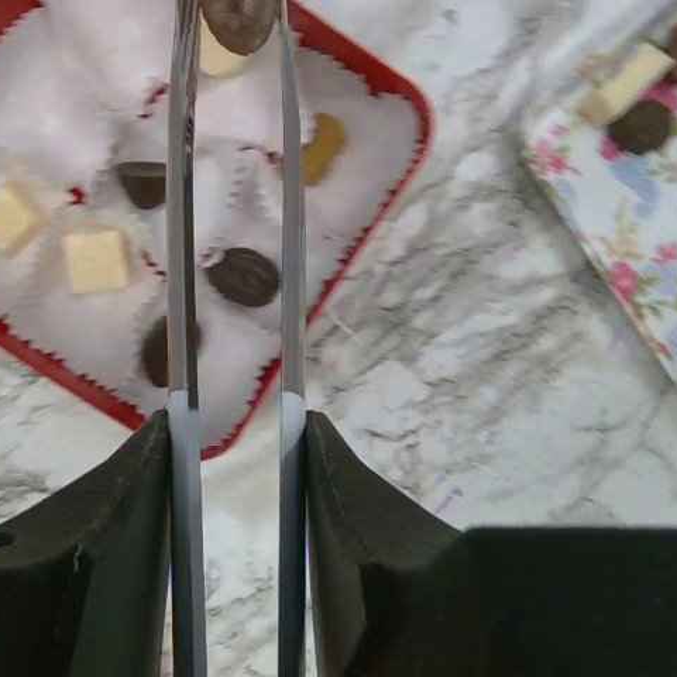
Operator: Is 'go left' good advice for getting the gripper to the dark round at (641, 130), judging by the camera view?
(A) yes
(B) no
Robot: (B) no
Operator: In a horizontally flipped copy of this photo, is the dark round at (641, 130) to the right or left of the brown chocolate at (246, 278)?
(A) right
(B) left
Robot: (B) left
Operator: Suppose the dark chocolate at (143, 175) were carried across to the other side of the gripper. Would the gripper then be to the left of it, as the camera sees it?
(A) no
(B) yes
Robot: (B) yes
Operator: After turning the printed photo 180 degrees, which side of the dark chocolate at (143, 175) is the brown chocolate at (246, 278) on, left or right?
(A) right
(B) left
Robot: (B) left
